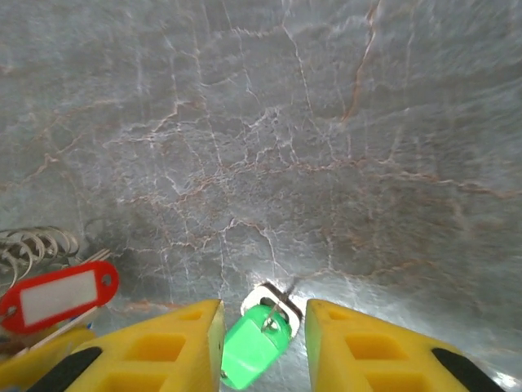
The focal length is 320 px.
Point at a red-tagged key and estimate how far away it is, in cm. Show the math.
Position in the image: (41, 301)
Endpoints: (50, 273), (66, 319)
Span in pixels = sqrt((66 - 50)^2 + (319 - 273)^2) = 49 px
Real span ≈ 2.0 cm
Distance = focal length * real span / span in pixels = 320 * 2.0 / 49 = 13.1 cm
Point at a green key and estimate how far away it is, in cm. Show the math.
Position in the image: (250, 350)
Endpoints: (231, 328), (269, 366)
Span in pixels = sqrt((269 - 231)^2 + (366 - 328)^2) = 54 px
Real span ≈ 2.2 cm
Distance = focal length * real span / span in pixels = 320 * 2.2 / 54 = 13.0 cm
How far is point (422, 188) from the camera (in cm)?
10.4
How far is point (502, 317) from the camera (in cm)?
9.7
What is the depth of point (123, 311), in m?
0.175
